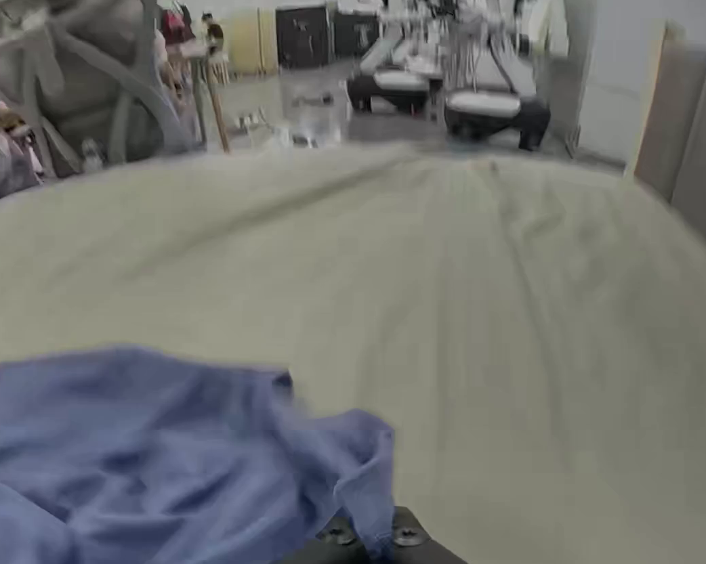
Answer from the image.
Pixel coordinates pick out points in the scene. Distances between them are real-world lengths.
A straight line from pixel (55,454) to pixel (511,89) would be 2.927 metres long.
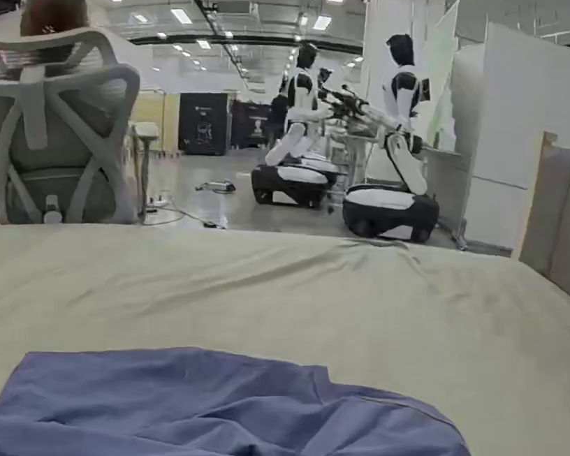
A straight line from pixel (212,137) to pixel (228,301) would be 7.467 metres long.
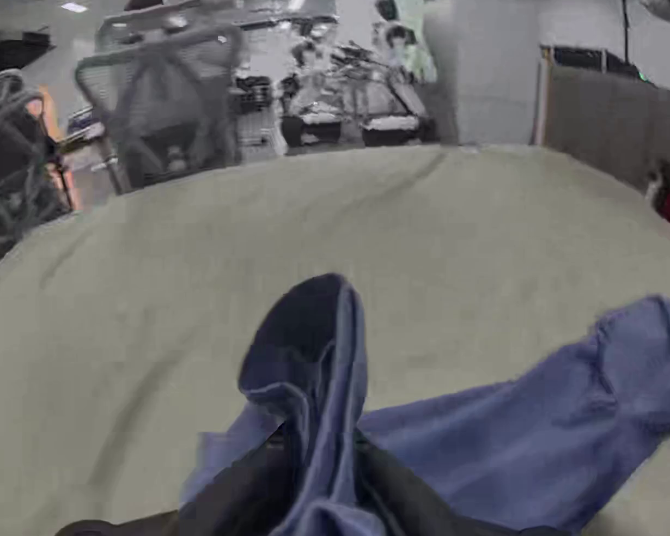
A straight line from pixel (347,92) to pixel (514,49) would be 1.959 metres long.
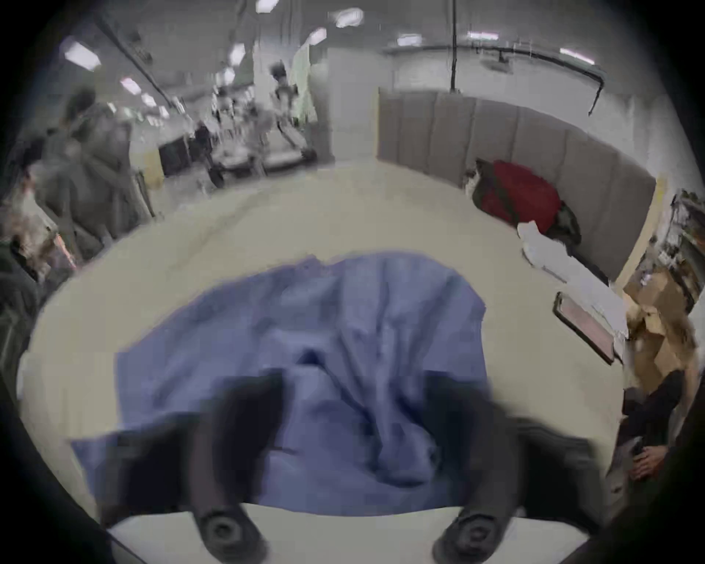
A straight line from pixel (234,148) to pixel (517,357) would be 3.792 metres long.
